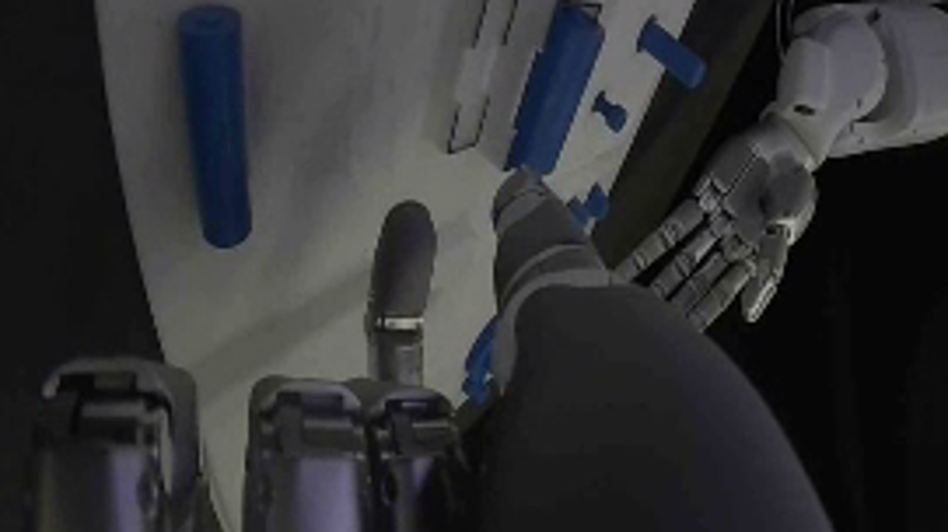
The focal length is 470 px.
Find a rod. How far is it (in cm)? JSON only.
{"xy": [215, 124], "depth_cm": 9.4}
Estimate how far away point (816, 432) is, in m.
0.787
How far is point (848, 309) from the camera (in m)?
0.750
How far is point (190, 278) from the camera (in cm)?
12.8
